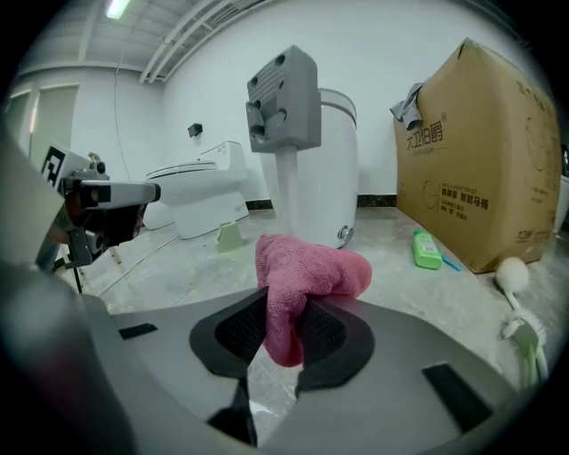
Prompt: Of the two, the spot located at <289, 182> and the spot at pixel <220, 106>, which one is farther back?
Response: The spot at pixel <220, 106> is further.

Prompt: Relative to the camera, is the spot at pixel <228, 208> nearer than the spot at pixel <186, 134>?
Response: yep

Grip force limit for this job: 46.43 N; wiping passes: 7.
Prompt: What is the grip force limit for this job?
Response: 46.43 N

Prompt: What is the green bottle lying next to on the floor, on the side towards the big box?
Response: A thin blue object

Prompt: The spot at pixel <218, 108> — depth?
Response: Maybe 42.7 in.

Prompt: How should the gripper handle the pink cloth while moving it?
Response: Keep a firm grip on the cloth and lift it clear so that it doesn't drag or snag on anything.

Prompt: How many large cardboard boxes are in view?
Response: There is one large cardboard box.

